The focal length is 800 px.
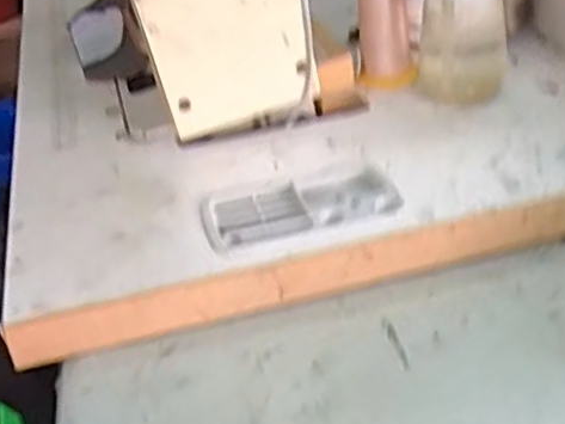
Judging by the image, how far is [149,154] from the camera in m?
0.70

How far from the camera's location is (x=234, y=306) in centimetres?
54.8

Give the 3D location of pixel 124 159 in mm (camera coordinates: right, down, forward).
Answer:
(-138, -46, 700)

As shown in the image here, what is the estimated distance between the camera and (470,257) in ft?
1.91

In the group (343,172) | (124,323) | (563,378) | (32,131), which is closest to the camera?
(563,378)

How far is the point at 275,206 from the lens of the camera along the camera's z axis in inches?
23.86

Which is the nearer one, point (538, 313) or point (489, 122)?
point (538, 313)

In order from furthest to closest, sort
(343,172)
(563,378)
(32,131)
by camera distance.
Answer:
(32,131), (343,172), (563,378)

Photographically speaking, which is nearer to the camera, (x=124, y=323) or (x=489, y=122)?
(x=124, y=323)

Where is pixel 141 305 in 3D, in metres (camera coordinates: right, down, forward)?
(-0.093, 0.061, 0.528)

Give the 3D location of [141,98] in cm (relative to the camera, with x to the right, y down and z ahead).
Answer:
(-14.0, -11.3, 79.7)

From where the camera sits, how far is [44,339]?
519 mm

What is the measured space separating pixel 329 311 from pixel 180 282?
0.10 meters

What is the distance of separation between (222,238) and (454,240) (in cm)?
16.6

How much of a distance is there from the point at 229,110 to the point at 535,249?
276 millimetres

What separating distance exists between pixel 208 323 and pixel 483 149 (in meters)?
0.26

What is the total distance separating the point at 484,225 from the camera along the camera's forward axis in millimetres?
571

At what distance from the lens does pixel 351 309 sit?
55.1 cm

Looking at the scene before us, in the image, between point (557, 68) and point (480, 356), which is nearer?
point (480, 356)

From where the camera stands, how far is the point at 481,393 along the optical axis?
479 mm

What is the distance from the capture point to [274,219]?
23.24 inches

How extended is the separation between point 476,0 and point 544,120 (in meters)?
0.12

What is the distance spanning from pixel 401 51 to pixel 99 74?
32.4 centimetres
